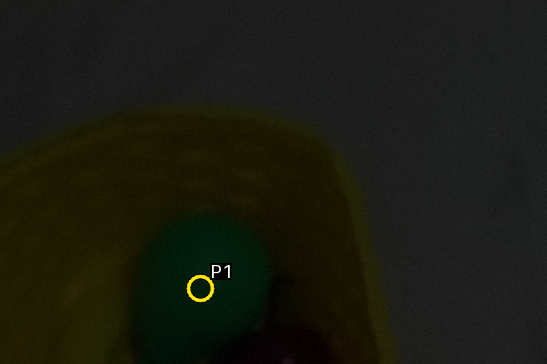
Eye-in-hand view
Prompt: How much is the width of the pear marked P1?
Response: 7.0 centimetres.

